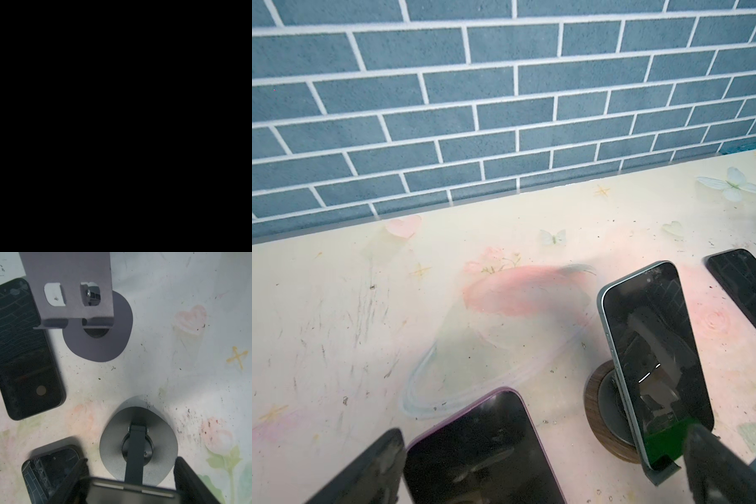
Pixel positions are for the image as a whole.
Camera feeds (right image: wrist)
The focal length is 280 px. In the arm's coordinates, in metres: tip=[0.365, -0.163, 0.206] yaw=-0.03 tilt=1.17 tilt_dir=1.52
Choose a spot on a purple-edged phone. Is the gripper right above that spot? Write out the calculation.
Purple-edged phone: at (481, 448)
Going straight down, the gripper lands at: (531, 479)
Gap right in the image ≈ -0.028 m
Gap up in the image ≈ 0.012 m
Image right, in the arm's axes = (cos(yaw), sin(yaw)) = (cos(-0.03), sin(-0.03)) = (1.000, -0.030)
Image up, in the arm's axes = (-sin(yaw), cos(yaw)) = (0.030, 1.000)
Move = gap right · image right + gap up · image up = -0.028 · (1.000, -0.030) + 0.012 · (0.030, 1.000) = (-0.028, 0.013) m
Goal = tip + move = (0.365, -0.163) + (-0.028, 0.013) = (0.337, -0.150) m
Length of the move = √((-0.028)² + 0.013²) = 0.031 m
Lined up (within 0.02 m)? 0.031 ≥ 0.02, so no
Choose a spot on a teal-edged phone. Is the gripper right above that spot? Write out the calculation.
Teal-edged phone: at (655, 349)
Going straight down, the gripper lands at: (531, 479)
Gap right in the image ≈ 0.095 m
Gap up in the image ≈ 0.077 m
Image right, in the arm's axes = (cos(yaw), sin(yaw)) = (cos(-0.03), sin(-0.03)) = (1.000, -0.030)
Image up, in the arm's axes = (-sin(yaw), cos(yaw)) = (0.030, 1.000)
Move = gap right · image right + gap up · image up = 0.095 · (1.000, -0.030) + 0.077 · (0.030, 1.000) = (0.097, 0.074) m
Goal = tip + move = (0.365, -0.163) + (0.097, 0.074) = (0.462, -0.089) m
Length of the move = √(0.097² + 0.074²) = 0.122 m
Lined up (within 0.02 m)? 0.122 ≥ 0.02, so no
